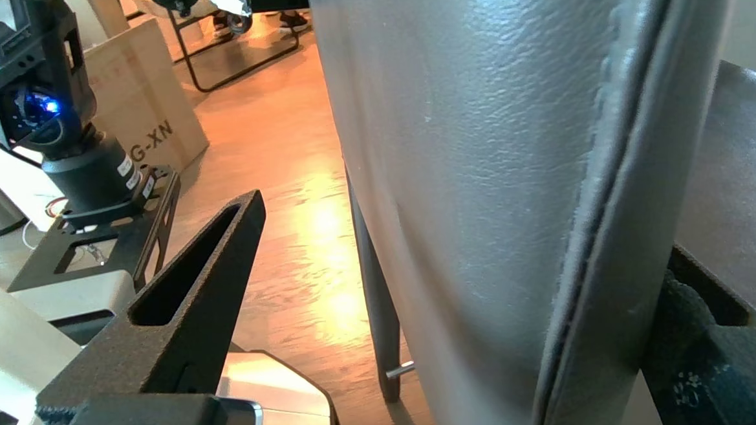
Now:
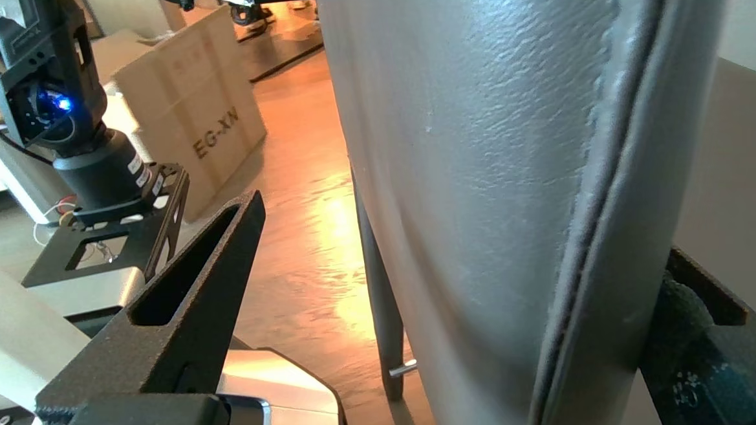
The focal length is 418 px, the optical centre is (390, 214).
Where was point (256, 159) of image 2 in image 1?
[192, 173]
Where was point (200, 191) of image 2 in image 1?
hidden
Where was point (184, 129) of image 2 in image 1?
hidden
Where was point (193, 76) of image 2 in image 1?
[113, 91]
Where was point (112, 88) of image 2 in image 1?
hidden
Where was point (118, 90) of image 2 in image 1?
hidden
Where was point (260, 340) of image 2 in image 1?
hidden
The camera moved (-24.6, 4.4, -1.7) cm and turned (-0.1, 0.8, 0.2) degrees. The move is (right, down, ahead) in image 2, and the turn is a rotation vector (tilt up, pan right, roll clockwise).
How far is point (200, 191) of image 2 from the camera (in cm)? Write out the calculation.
Match in image 1: hidden, so can't triangulate
Estimated depth ≈ 130.3 cm
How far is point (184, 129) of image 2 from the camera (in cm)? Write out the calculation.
Match in image 1: hidden, so can't triangulate
Estimated depth ≈ 119.3 cm
